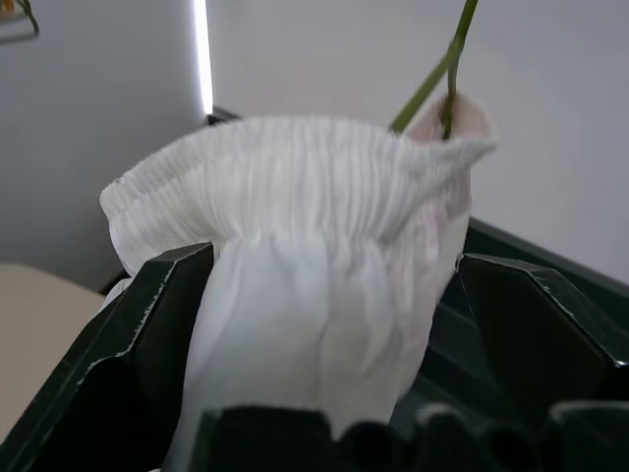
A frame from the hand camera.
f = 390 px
From the camera's point of view, which is nearer: the spot at pixel column 122, row 182 or the spot at pixel column 192, row 257? Answer: spot at pixel column 192, row 257
Which one's nearer, the spot at pixel column 175, row 325 or the spot at pixel column 358, row 185? Answer: spot at pixel column 175, row 325
Quick one: depth of the spot at pixel column 383, row 253 (cm)? Answer: 10.3
Not the pixel distance, the real one: how far is the shorts @ column 314, row 256 from the spot at pixel column 192, row 257 (cm)? Answer: 2.9
From where this photo was taken, how far away is the spot at pixel column 267, row 279 (cm)? Answer: 8.7
Let me know the depth of the spot at pixel column 552, row 273. Give it in cm. Answer: 7.6
